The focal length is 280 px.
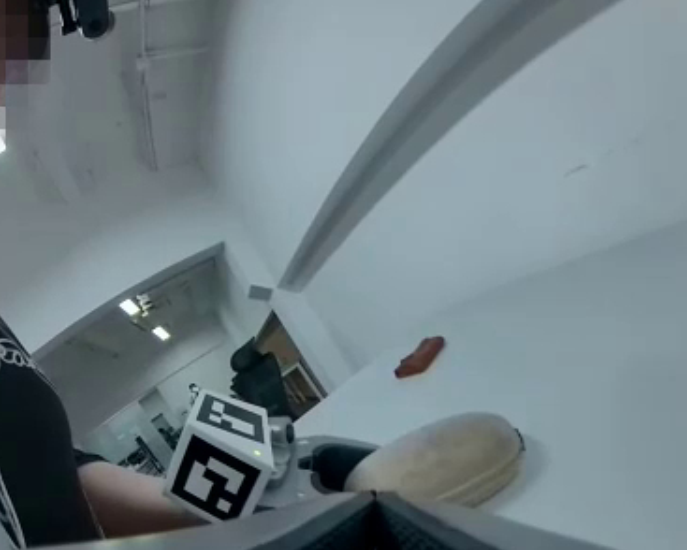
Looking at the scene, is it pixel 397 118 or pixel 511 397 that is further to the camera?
pixel 397 118

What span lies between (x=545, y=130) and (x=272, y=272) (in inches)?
83.30

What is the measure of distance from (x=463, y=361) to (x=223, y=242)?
2.45 m

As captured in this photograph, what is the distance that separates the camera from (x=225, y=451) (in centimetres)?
14.9

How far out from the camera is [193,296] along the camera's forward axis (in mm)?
4841

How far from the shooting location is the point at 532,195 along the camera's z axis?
79.8 cm

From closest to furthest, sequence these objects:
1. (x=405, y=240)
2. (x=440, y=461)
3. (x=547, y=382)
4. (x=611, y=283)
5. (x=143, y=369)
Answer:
1. (x=440, y=461)
2. (x=547, y=382)
3. (x=611, y=283)
4. (x=405, y=240)
5. (x=143, y=369)

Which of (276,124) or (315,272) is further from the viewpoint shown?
(315,272)

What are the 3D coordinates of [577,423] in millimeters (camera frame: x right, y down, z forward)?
(221, 129, 187)

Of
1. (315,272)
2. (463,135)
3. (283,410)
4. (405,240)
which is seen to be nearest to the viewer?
(463,135)

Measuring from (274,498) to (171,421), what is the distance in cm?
513.0

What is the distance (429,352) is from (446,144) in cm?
77.4

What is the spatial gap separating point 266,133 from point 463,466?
5.847ft

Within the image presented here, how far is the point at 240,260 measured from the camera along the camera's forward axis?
248.1 cm

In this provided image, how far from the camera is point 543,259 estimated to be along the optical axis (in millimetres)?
819

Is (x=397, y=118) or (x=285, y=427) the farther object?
(x=397, y=118)

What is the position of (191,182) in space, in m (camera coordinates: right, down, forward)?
(-1.405, -0.906, 2.584)

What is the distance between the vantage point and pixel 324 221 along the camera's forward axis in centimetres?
168.8

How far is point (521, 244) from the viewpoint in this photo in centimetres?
87.6

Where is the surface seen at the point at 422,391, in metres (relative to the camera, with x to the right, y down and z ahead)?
(0.144, 0.211, 0.472)

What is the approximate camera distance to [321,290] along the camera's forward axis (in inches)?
88.36

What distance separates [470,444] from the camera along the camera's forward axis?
191 mm

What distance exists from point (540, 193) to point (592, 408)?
79.4 centimetres
